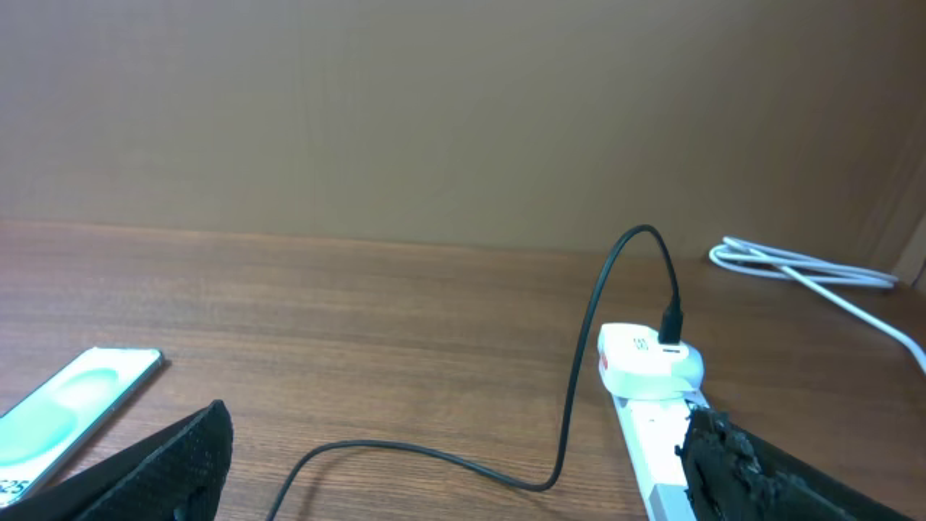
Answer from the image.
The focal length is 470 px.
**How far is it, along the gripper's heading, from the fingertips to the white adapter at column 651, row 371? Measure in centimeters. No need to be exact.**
The white adapter at column 651, row 371: 20 cm.

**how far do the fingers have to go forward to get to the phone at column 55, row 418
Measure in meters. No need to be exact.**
It's 0.17 m.

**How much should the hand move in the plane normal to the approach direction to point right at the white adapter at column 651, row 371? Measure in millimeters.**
The gripper should go 136 mm to the right and 138 mm down.

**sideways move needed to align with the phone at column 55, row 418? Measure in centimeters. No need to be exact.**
I'd say 28 cm to the left.

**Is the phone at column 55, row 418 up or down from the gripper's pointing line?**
In the end effector's frame, the vertical direction toward the phone at column 55, row 418 is down.

